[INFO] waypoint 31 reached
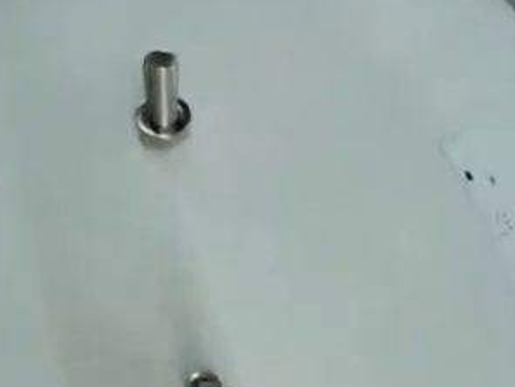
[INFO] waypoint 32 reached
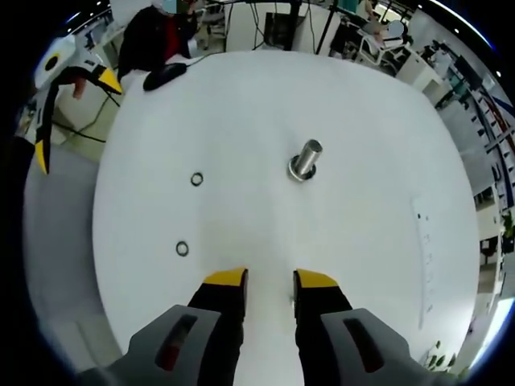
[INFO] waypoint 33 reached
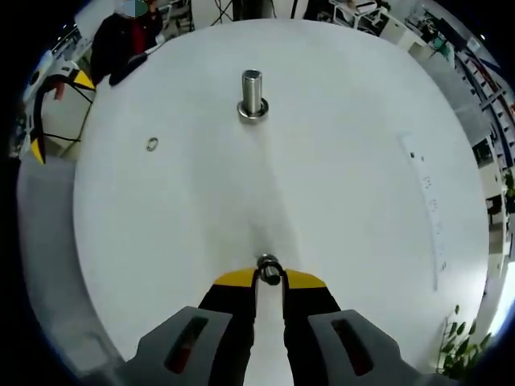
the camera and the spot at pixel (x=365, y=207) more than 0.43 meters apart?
no
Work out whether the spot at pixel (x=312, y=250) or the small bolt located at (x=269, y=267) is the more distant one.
spot at pixel (x=312, y=250)
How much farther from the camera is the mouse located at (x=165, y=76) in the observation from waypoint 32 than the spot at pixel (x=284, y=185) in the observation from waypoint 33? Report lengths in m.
0.076
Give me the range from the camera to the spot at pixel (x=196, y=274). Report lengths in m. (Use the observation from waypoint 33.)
0.152
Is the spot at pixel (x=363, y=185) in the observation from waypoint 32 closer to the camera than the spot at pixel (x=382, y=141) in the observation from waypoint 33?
no
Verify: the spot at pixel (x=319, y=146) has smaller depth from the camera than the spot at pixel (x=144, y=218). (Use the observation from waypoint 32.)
yes
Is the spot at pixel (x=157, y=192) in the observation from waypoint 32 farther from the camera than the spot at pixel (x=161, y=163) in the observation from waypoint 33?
yes
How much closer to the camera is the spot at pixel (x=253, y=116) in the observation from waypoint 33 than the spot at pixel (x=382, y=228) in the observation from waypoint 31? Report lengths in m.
0.073
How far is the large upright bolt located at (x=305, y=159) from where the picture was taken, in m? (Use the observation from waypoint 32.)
0.178
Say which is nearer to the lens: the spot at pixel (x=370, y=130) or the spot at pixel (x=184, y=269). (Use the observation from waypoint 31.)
spot at pixel (x=184, y=269)
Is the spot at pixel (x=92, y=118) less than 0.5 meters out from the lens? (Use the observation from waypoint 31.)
yes
